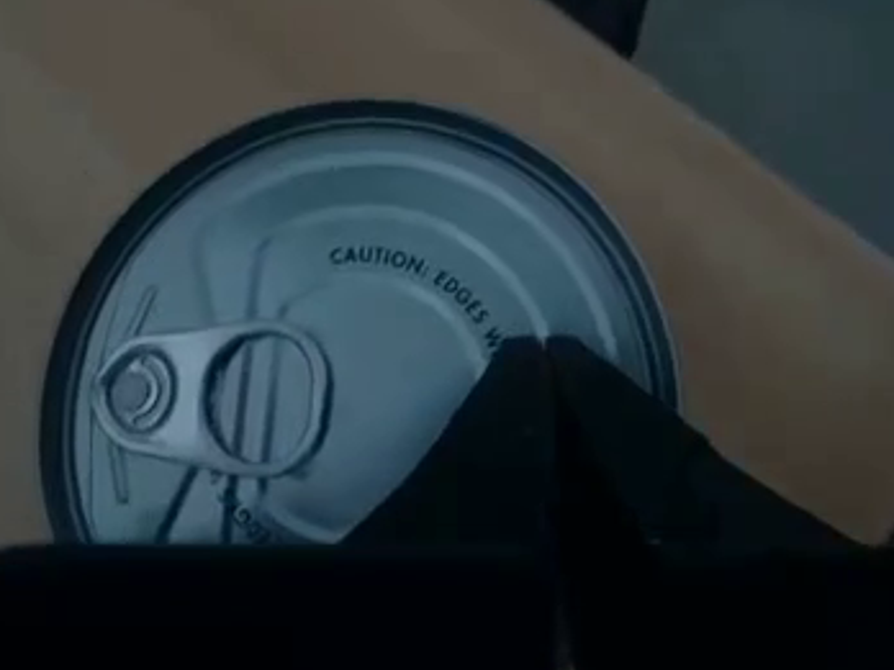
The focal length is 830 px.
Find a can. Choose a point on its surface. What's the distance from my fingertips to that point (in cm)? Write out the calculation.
Where the fingertips would meet: at (540, 373), depth ≈ 10.9 cm
Can: at (368, 237), depth ≈ 12.2 cm
Ahead = object depth - fingertip depth = 12.2 - 10.9 = 1.3 cm
Right of the fingertips ≈ -2.4 cm
Down from the fingertips ≈ -1.8 cm
Distance = sqrt(ahead^2 + right^2 + down^2) = sqrt(1.3^2 + (-2.4)^2 + (-1.8)^2) = 3.3 cm
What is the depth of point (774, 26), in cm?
121.4
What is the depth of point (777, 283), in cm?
14.7
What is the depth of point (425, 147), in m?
0.122
